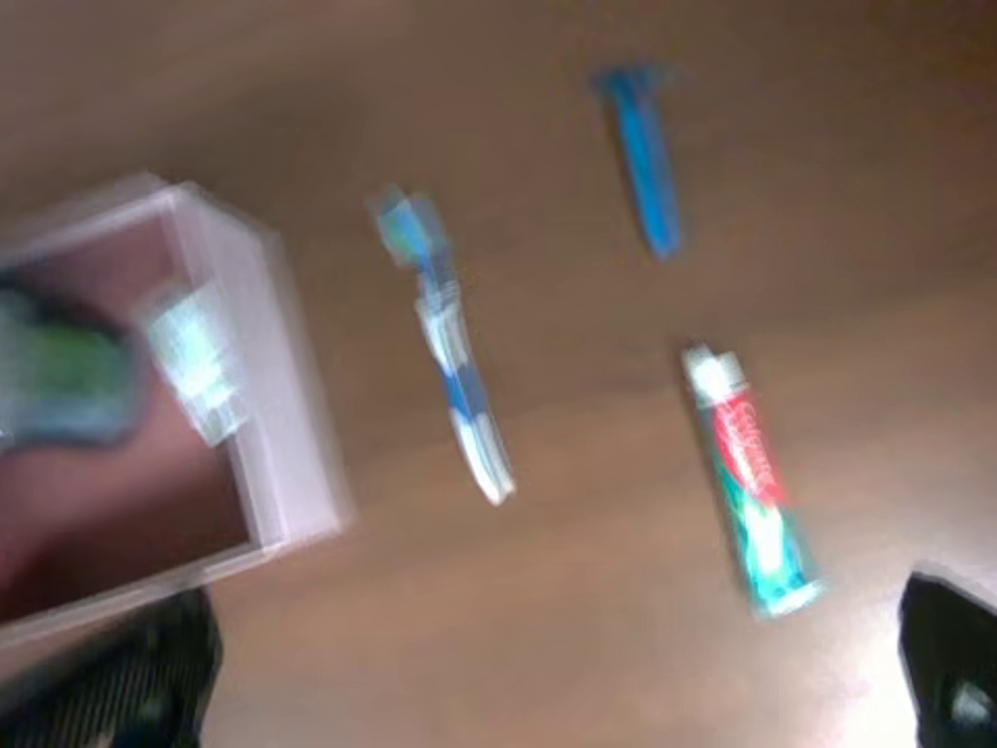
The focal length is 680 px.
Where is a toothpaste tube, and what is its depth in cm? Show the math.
Position in the image: (784, 582)
Endpoints: (695, 347), (793, 609)
Apparent span = √((793 - 695)² + (609 - 347)²) = 280 px
True span ≈ 16.1 cm
Distance = focal length × true span / apparent span = 680 × 16.1 / 280 = 39.1 cm
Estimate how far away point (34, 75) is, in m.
0.432
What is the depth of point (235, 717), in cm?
40.6
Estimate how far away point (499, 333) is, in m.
0.403
